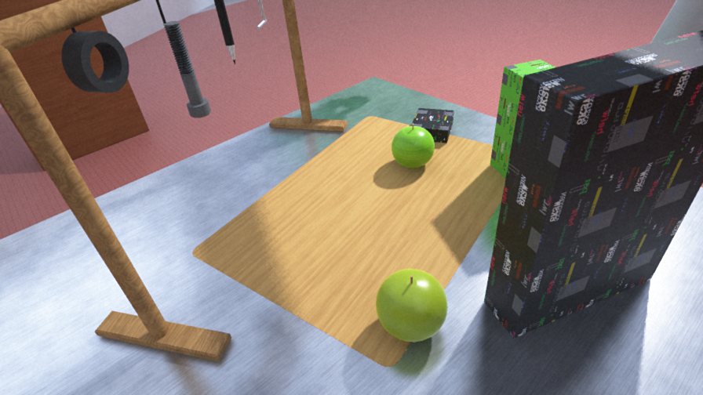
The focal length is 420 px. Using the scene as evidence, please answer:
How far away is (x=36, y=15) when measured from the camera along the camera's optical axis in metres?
0.30

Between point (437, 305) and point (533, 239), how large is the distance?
11.4 cm

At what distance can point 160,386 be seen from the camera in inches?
17.09

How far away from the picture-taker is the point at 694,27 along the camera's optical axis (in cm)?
45.0

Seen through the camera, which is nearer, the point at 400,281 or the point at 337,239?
the point at 400,281

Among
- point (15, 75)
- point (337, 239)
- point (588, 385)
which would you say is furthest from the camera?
point (337, 239)

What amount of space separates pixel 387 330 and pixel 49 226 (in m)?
0.58

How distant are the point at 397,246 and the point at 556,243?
0.23 meters

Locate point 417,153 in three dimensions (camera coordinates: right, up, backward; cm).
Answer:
(10.5, 7.1, -66.9)

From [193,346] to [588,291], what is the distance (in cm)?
42.8

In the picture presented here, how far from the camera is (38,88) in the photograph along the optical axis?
2.00 metres

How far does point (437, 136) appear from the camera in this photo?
30.04 inches

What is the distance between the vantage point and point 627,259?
43.7cm

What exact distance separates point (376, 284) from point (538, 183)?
247 mm

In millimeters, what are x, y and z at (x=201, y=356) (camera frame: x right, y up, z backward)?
(-163, -173, -453)

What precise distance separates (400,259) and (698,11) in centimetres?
42.3

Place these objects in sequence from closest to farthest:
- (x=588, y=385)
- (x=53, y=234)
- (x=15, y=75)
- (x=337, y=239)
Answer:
(x=15, y=75)
(x=588, y=385)
(x=337, y=239)
(x=53, y=234)

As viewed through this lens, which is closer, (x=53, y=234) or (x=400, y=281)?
(x=400, y=281)

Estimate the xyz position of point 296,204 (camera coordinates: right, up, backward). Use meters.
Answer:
(-0.087, -0.012, -0.657)

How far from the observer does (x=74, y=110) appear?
7.005 ft

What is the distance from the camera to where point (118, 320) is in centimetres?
49.1

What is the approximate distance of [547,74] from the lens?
1.037ft

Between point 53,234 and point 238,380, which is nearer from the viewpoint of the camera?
point 238,380
